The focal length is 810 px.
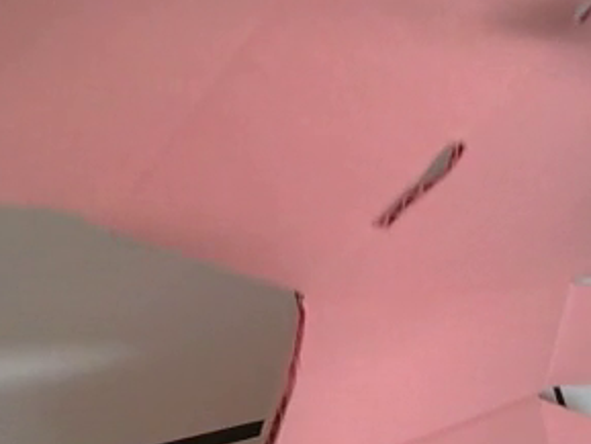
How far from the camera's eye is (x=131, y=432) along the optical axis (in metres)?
0.200

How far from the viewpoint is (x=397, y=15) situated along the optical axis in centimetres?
9.4

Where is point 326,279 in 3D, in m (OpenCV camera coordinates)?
(0.005, 0.010, 0.139)

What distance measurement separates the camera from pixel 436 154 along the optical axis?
0.123 metres

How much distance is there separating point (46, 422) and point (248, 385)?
5.7cm

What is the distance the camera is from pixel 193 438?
20.8 cm

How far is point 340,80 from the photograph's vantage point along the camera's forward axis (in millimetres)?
97

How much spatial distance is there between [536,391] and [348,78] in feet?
0.671

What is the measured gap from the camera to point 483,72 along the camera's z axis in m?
0.112

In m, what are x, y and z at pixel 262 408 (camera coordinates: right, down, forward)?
(-0.009, 0.051, 0.223)

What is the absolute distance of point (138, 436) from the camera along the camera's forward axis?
0.656 feet

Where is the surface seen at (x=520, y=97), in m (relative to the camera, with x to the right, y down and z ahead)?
(0.034, -0.019, 0.122)

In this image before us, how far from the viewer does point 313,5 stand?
0.281 feet

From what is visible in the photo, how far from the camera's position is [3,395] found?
186 mm
